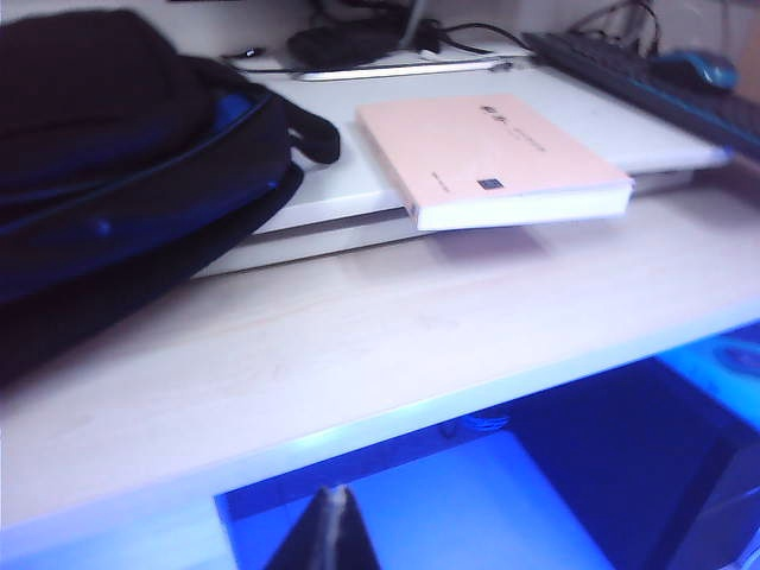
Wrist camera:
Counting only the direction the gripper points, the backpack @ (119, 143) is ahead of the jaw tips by 21cm.
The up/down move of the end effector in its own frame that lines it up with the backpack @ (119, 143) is 1cm up.
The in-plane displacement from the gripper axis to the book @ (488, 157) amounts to 8cm right and 3cm down.
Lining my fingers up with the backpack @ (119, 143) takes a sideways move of 13cm left.
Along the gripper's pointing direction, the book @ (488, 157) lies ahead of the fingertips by 34cm.
